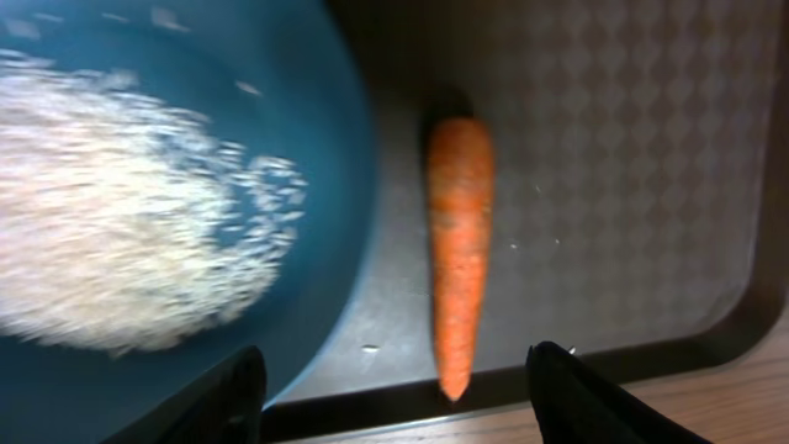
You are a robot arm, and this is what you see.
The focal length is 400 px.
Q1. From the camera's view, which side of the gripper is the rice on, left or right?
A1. left

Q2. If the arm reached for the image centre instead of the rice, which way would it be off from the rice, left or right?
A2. right

